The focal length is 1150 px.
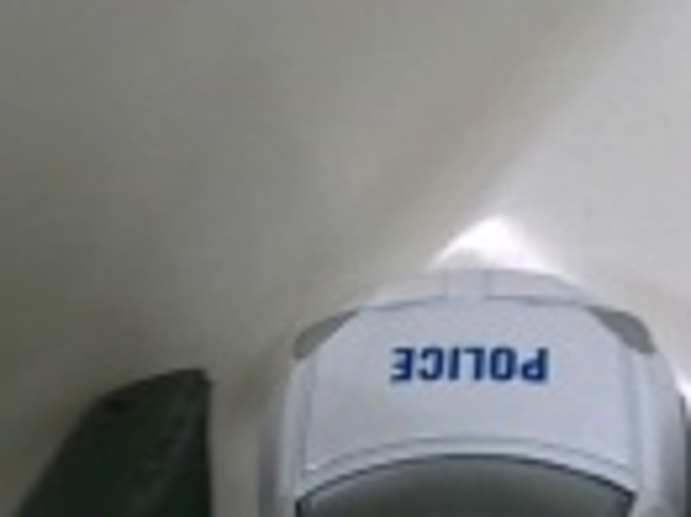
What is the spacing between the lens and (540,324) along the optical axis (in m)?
0.102

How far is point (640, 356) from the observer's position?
0.089 metres

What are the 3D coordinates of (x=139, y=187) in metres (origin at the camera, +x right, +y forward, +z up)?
(-0.016, 0.092, 0.005)

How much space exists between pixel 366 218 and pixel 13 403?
47 millimetres

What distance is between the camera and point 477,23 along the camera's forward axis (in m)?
0.116

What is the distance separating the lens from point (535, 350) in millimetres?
99

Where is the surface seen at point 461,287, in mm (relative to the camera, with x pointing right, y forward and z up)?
(11, 111, -3)

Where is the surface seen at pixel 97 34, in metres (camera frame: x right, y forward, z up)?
(-0.017, 0.080, 0.015)

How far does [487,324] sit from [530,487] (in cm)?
1.8

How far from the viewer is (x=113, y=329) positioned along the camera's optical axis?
9.2 centimetres

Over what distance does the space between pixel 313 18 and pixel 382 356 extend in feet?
0.095

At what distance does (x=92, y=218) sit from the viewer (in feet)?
0.295

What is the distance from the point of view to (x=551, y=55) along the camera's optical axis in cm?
12.9

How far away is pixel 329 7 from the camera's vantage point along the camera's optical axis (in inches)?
3.83

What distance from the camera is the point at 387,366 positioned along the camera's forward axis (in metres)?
0.100
